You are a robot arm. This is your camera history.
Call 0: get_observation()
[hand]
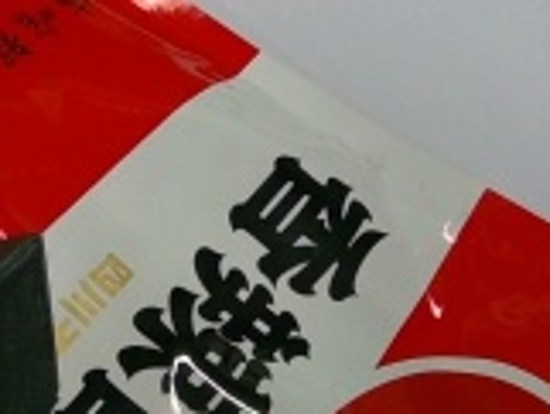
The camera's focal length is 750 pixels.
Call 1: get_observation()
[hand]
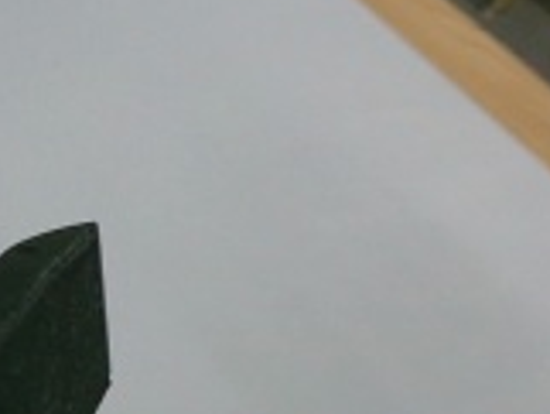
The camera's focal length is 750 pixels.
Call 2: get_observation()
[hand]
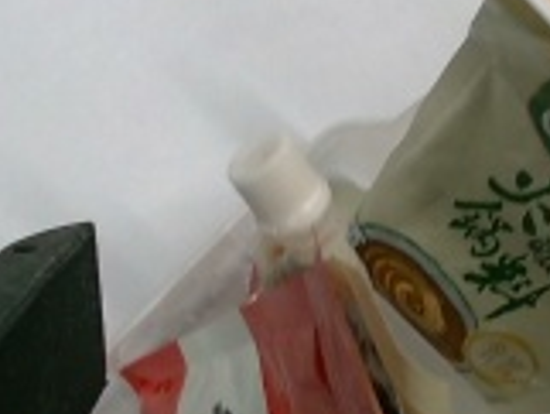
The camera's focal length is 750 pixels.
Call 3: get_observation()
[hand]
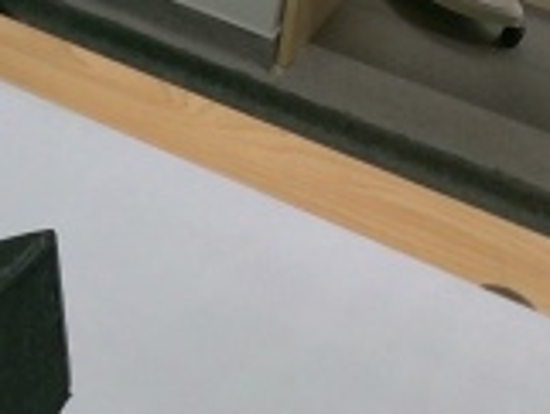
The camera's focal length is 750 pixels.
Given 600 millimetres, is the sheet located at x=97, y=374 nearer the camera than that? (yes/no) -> Yes.
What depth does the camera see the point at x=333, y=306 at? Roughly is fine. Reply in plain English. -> Around 394 millimetres.
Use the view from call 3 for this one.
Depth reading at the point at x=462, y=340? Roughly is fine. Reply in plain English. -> 388 millimetres, roughly.
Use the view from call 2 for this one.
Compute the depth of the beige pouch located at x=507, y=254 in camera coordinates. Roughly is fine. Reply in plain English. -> Depth: 258 millimetres.
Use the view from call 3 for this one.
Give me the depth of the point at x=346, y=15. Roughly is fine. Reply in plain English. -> Approximately 1848 millimetres.
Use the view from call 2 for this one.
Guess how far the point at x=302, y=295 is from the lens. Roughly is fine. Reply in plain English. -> I'd say 165 millimetres.
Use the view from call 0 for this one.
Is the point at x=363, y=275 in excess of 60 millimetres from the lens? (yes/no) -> Yes.
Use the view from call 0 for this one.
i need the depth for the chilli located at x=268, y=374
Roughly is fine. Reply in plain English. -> It's about 125 millimetres away.
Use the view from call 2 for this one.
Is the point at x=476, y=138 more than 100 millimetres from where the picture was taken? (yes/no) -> Yes.
